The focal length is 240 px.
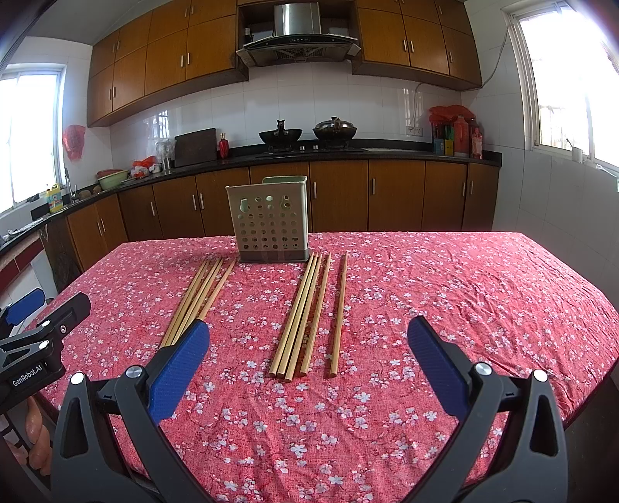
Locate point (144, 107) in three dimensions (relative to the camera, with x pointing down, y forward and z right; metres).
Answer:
(-1.319, 1.498, -1.514)

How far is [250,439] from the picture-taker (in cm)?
14.2

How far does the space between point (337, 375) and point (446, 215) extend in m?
1.679

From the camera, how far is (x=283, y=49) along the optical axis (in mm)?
1214

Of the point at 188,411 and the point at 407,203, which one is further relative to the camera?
the point at 407,203

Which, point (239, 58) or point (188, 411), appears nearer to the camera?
point (188, 411)

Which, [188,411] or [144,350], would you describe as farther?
[144,350]

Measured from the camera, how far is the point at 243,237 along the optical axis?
1.320 ft

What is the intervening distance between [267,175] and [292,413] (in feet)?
4.550

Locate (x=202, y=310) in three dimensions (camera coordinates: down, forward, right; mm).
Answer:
(81, 297, -146)

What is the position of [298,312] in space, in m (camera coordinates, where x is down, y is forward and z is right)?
(0.074, 0.285, -0.013)

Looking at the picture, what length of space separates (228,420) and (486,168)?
78.79 inches

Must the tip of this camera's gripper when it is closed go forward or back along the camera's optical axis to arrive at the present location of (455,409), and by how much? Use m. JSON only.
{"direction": "back", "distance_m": 0.074}

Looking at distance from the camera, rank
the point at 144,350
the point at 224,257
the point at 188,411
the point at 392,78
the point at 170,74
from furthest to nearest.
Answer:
the point at 392,78 → the point at 170,74 → the point at 224,257 → the point at 144,350 → the point at 188,411

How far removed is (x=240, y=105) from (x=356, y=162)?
3.683 ft

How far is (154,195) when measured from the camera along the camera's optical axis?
139.9 centimetres

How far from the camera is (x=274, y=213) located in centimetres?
37.5

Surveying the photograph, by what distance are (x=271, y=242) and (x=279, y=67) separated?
1885mm

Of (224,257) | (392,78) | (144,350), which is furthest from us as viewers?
(392,78)

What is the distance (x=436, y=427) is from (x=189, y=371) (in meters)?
0.190

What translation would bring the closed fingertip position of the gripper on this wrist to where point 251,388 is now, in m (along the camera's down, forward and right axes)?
(0.090, 0.061, -0.054)

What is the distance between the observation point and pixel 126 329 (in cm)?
24.8

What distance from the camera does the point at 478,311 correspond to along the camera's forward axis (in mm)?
253

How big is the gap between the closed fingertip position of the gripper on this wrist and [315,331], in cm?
13.5

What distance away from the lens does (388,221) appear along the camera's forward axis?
1.546 m

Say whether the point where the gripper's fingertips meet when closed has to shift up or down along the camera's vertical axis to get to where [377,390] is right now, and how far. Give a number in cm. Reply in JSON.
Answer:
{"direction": "down", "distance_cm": 8.9}

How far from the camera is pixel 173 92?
1.396 m
